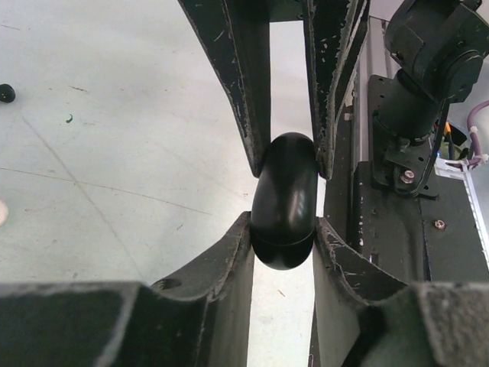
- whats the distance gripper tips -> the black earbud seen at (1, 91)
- About 31.8 centimetres from the black earbud seen at (1, 91).
